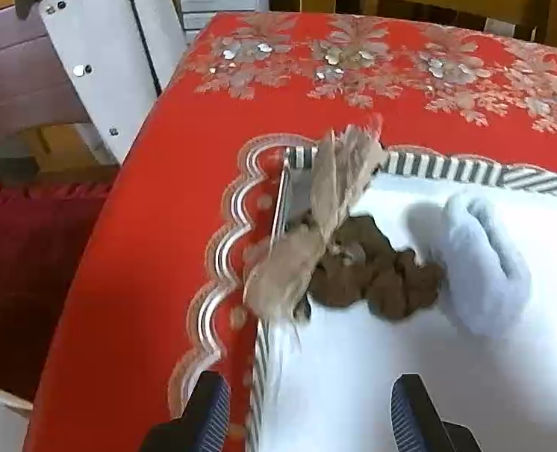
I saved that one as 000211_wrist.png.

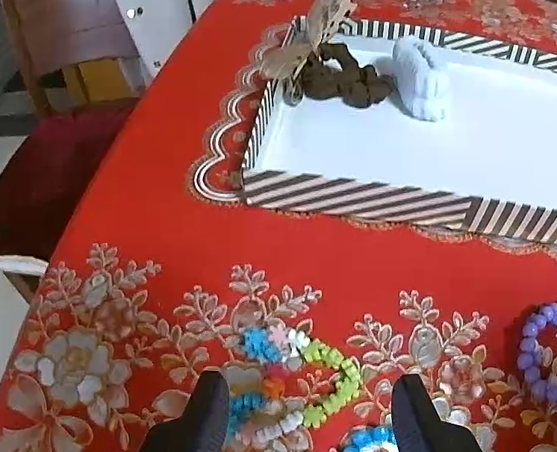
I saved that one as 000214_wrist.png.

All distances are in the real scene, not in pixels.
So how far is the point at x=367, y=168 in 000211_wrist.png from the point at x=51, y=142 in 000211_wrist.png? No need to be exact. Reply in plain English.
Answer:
The distance is about 122 cm.
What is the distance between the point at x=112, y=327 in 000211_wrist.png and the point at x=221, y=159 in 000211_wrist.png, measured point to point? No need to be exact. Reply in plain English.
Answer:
It's about 15 cm.
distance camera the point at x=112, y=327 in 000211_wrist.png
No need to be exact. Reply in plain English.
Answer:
That's 26 cm.
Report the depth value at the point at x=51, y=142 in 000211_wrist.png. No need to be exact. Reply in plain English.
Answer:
Maybe 121 cm.
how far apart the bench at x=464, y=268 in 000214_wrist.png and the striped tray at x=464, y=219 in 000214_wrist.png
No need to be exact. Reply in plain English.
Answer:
Best guess: 3 cm.
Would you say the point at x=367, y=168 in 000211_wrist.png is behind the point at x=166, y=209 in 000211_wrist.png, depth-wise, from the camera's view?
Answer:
no
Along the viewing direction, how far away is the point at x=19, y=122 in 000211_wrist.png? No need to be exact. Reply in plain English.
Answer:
It's roughly 75 cm from the lens.
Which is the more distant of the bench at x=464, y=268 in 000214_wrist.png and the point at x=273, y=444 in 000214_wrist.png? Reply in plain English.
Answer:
The bench at x=464, y=268 in 000214_wrist.png is the more distant one.
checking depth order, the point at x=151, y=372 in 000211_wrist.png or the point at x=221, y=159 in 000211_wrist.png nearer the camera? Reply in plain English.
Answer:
Going with the point at x=151, y=372 in 000211_wrist.png.
